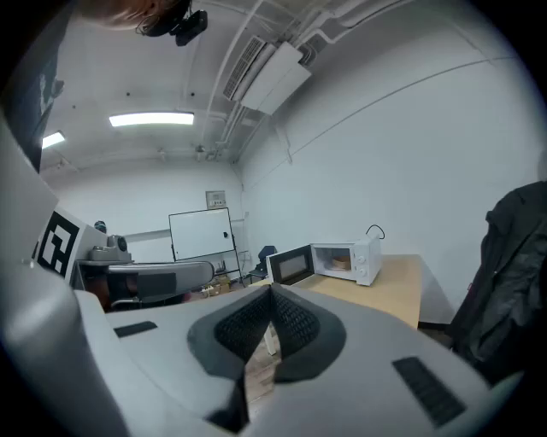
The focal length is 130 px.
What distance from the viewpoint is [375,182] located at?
91.6 cm

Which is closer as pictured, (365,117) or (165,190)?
(365,117)

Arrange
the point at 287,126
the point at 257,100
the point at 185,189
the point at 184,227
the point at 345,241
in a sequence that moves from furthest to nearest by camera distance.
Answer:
the point at 185,189, the point at 184,227, the point at 287,126, the point at 257,100, the point at 345,241

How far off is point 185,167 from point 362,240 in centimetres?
339.1

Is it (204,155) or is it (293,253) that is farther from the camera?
(204,155)

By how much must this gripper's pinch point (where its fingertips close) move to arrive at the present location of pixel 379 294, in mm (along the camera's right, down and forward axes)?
(521, 306, 358)

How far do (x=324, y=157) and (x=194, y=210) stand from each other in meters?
2.63

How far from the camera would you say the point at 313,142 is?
138.0 centimetres

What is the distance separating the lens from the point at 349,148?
1055 millimetres

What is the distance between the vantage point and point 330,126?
1.17 metres

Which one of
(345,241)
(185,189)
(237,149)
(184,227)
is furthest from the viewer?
(237,149)

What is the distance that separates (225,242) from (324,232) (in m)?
1.85

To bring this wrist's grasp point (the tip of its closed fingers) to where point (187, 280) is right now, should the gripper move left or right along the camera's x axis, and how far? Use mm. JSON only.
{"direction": "left", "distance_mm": 71}

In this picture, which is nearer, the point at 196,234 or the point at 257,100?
the point at 257,100

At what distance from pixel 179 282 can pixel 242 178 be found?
3.21m

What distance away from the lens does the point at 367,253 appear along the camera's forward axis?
0.55 metres

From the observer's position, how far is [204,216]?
230.1cm

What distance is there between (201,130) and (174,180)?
123.0 centimetres

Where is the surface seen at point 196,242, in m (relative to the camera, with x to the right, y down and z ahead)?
(-1.428, 0.431, 2.168)

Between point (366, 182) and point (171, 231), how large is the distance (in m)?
2.92

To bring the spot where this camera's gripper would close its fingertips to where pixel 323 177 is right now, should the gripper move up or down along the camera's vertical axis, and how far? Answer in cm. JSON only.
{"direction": "up", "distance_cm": 52.6}

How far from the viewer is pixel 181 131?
182.7 centimetres

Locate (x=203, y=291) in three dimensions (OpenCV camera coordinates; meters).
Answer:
(-1.297, 1.347, 2.063)

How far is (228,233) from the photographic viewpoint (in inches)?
96.99

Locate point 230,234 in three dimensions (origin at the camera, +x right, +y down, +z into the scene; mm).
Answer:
(-851, 292, 2480)

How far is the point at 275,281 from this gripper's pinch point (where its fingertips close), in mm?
713

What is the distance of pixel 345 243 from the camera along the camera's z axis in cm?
68.6
